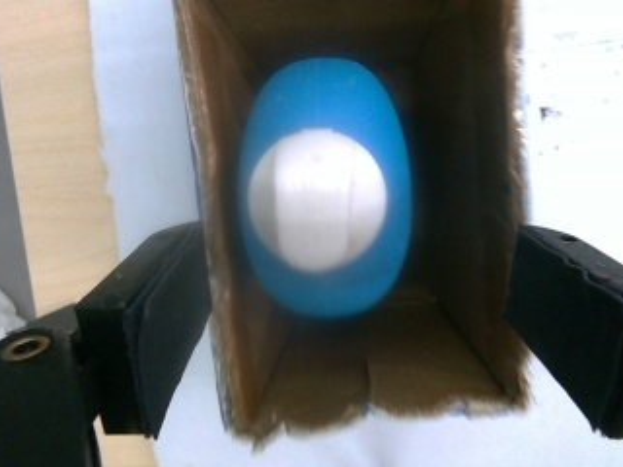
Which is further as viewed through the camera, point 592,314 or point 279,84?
point 279,84

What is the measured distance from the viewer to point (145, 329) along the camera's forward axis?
0.07 m

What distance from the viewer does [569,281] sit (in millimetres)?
78

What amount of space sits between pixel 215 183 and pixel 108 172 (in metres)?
0.21

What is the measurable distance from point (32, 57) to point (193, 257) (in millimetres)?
323

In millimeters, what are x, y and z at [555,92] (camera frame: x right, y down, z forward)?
(161, -93, 274)

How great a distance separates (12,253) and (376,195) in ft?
3.87

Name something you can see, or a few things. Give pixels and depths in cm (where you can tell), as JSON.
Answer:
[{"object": "brown box walls", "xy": [477, 195], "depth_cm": 15.1}, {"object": "bottle", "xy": [324, 127]}]

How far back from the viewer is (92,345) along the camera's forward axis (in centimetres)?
6.7

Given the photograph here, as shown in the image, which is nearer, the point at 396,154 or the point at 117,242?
the point at 396,154

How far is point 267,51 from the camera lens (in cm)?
19.5

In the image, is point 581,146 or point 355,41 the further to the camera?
point 581,146

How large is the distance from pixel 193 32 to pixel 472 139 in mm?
101

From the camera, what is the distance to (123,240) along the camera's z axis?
31.2 centimetres

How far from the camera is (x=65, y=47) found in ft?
1.03

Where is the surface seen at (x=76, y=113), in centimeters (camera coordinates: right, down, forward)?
(-17.5, -9.0, 31.7)

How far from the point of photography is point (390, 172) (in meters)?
0.12

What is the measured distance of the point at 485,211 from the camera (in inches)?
5.70
